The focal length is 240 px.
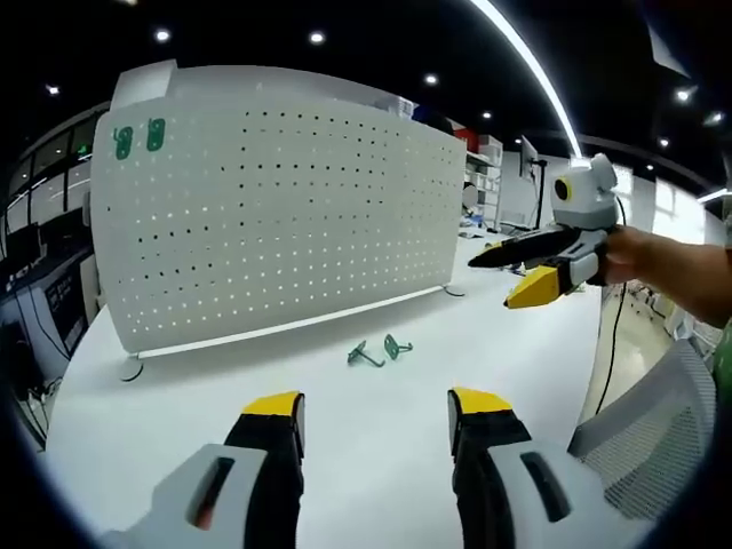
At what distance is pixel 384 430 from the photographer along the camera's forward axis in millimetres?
215

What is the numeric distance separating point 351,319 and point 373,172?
0.259 m

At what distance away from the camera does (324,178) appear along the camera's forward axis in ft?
1.092

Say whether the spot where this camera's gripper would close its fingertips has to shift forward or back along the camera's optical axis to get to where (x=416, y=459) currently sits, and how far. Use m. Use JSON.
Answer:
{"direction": "forward", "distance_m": 0.057}

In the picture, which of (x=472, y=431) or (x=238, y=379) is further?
(x=238, y=379)

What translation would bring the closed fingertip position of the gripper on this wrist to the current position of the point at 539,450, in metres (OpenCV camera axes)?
(0.053, 0.001, -0.079)

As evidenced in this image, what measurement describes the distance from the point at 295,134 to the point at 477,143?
511.7 centimetres

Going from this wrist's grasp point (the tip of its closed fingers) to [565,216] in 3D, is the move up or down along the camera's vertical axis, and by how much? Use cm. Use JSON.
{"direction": "up", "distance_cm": 11.9}

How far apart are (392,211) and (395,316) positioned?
7.66 inches

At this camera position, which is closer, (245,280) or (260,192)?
(260,192)

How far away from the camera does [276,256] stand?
333 millimetres

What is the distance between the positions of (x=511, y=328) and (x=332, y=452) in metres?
0.395

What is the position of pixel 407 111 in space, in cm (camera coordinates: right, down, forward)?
(44.7, -210.4, 246.4)

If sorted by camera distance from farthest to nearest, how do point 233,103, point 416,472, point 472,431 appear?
point 233,103
point 416,472
point 472,431

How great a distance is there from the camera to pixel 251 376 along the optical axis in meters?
0.266

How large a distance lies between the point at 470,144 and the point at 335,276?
4875 millimetres

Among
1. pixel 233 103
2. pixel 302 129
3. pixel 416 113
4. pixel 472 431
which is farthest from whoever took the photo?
pixel 416 113

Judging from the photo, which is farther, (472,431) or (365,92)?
(365,92)

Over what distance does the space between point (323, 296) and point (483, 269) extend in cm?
61.1

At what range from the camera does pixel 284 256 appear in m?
0.340

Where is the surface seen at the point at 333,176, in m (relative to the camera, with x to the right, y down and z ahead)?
(-0.058, -0.156, 0.339)

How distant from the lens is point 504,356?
1.097ft

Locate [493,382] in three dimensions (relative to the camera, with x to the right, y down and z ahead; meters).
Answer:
(0.166, 0.140, 0.279)

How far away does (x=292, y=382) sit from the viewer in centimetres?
27.1

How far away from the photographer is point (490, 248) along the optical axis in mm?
263

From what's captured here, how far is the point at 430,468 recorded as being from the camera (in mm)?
170

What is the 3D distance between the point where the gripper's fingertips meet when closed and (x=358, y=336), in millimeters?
258
